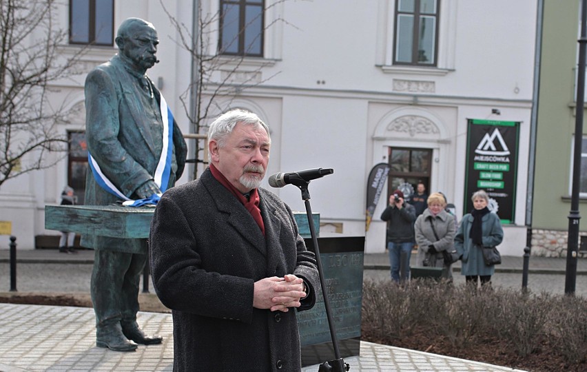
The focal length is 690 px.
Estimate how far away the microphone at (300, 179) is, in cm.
285.5
